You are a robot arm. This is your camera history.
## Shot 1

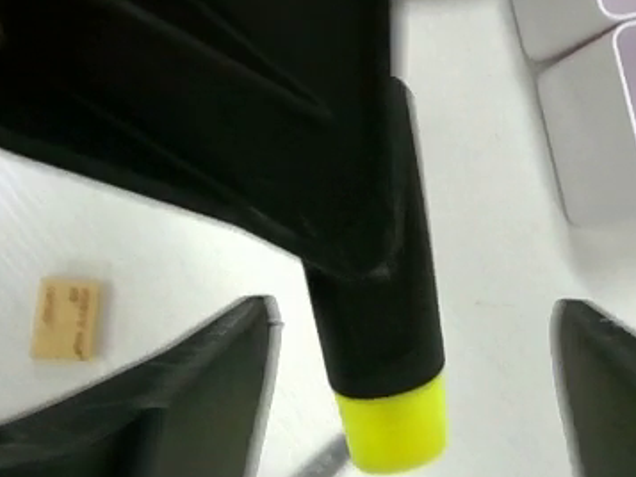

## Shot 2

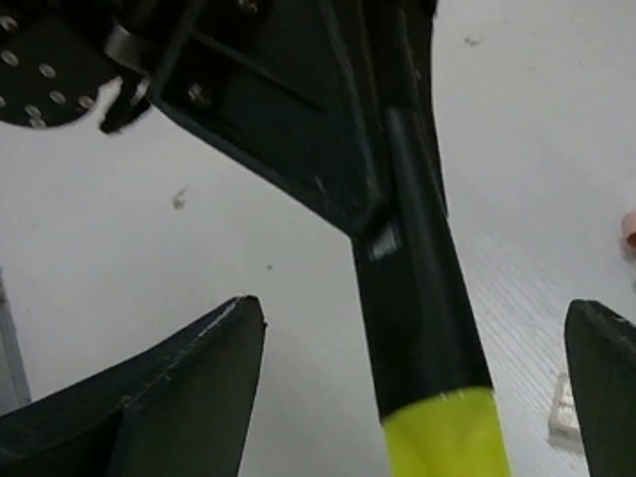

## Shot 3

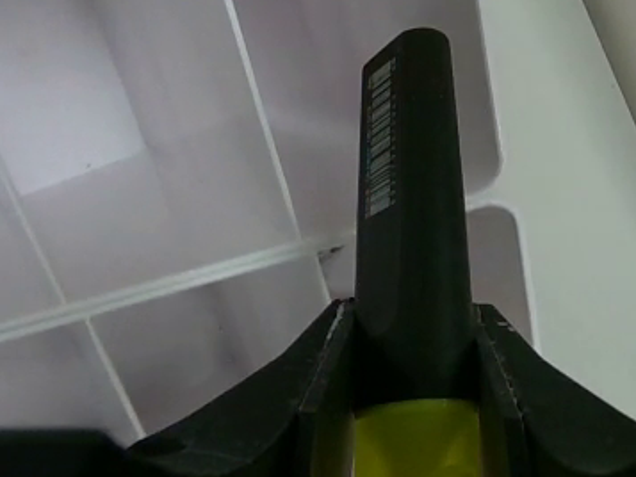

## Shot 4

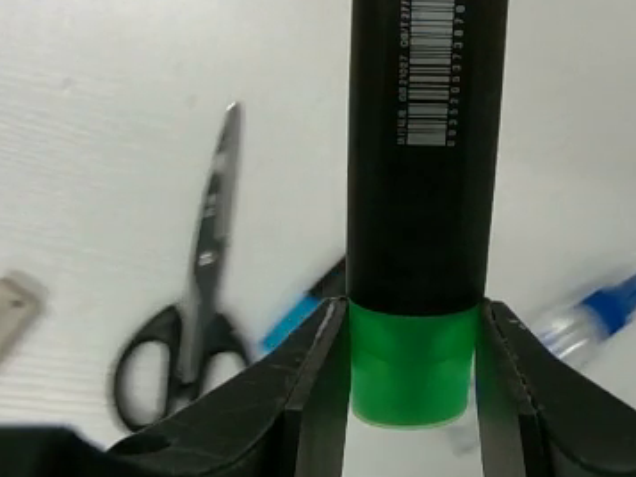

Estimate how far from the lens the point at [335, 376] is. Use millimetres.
113 mm
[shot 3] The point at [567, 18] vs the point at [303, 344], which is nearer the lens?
the point at [303, 344]
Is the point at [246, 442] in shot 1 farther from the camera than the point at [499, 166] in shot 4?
no
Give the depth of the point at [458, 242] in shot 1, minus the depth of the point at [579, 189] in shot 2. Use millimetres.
-97 mm
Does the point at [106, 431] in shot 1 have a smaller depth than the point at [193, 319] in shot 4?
yes
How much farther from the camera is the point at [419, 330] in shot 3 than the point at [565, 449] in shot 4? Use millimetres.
49 mm
